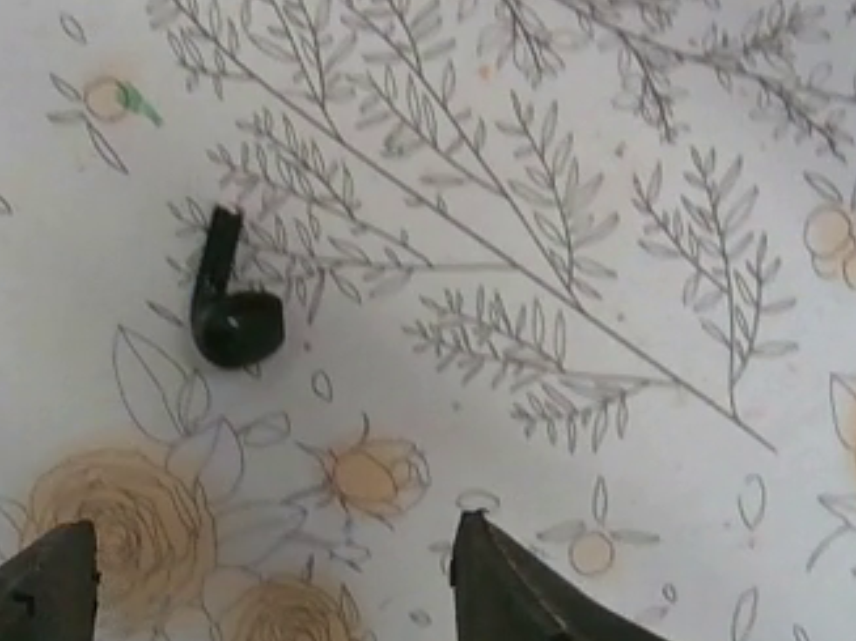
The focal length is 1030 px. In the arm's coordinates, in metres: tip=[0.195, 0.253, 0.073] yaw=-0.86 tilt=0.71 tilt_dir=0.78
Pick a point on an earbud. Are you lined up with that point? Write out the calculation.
Earbud: pixel (234, 325)
Spot straight below the gripper: (294, 459)
Gap right in the image: about -0.011 m
Gap up in the image: about 0.028 m
Image right, in the arm's axes = (cos(yaw), sin(yaw)) = (cos(-0.86), sin(-0.86)) = (0.652, -0.758)
Image up, in the arm's axes = (-sin(yaw), cos(yaw)) = (0.758, 0.652)
Move = gap right * image right + gap up * image up = -0.011 * (0.652, -0.758) + 0.028 * (0.758, 0.652) = (0.014, 0.027) m
Goal = tip + move = (0.195, 0.253) + (0.014, 0.027) = (0.209, 0.280) m
Length of the move = sqrt(0.014^2 + 0.027^2) = 0.030 m
Lined up (within 0.02 m)? 0.030 >= 0.02, so no
